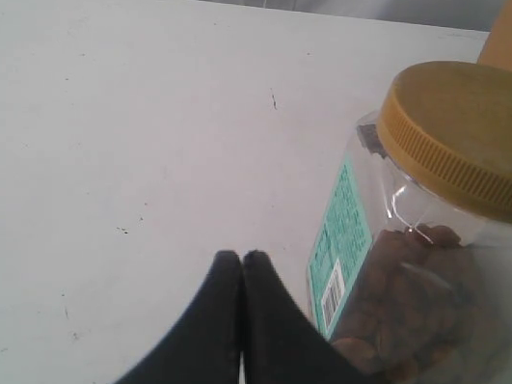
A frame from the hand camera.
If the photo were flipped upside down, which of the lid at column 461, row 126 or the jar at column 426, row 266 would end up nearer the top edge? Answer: the jar
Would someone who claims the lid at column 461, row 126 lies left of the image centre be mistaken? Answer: yes
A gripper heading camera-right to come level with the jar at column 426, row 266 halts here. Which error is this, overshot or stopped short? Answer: stopped short
